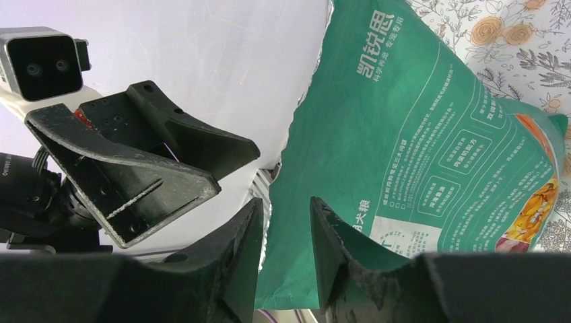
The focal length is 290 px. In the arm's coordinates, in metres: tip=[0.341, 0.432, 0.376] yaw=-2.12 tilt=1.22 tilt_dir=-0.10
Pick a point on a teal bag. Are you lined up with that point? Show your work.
Teal bag: at (429, 158)
Going straight down, the gripper lands at: (369, 201)
Offset right in the picture ≈ 0.025 m
Offset up in the picture ≈ 0.030 m
Picture right, in the arm's axes = (cos(yaw), sin(yaw)) = (cos(-2.12), sin(-2.12)) = (-0.522, -0.853)
Picture up, in the arm's axes = (-sin(yaw), cos(yaw)) = (0.853, -0.522)
Move = offset right · picture right + offset up · picture up = 0.025 · (-0.522, -0.853) + 0.030 · (0.853, -0.522) = (0.013, -0.037) m
Target = tip + move = (0.341, 0.432) + (0.013, -0.037) = (0.354, 0.395) m
Length of the move = √(0.013² + (-0.037)²) = 0.039 m
Lined up (within 0.02 m)? 0.039 ≥ 0.02, so no
